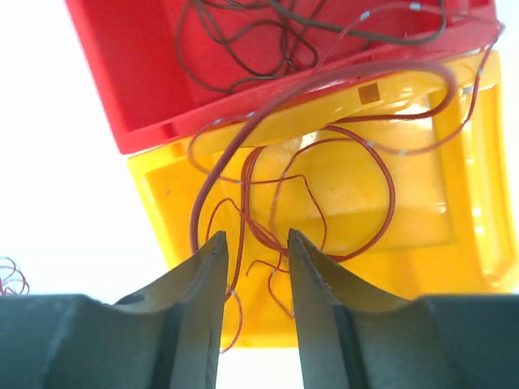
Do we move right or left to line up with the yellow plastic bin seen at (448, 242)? right
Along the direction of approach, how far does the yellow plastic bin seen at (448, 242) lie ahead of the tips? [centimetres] 2.1 centimetres
